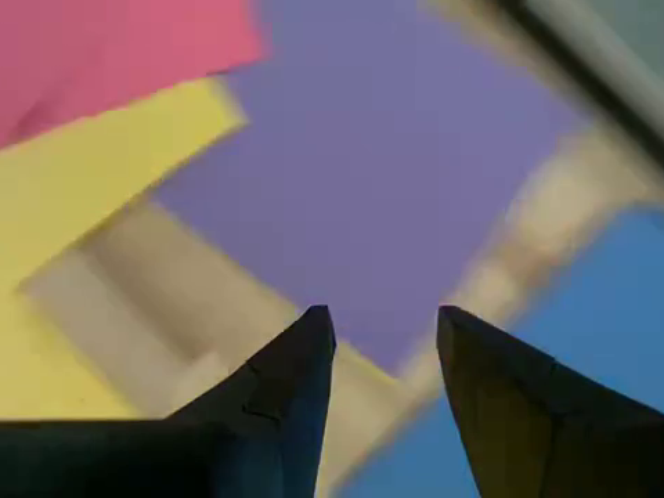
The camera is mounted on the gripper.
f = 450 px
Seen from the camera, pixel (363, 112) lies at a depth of 0.323 metres.
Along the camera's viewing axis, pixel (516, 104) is 0.316 metres out.
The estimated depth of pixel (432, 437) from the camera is 0.312 metres.
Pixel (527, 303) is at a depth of 0.312 metres.
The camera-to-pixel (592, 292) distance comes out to 0.308 metres.
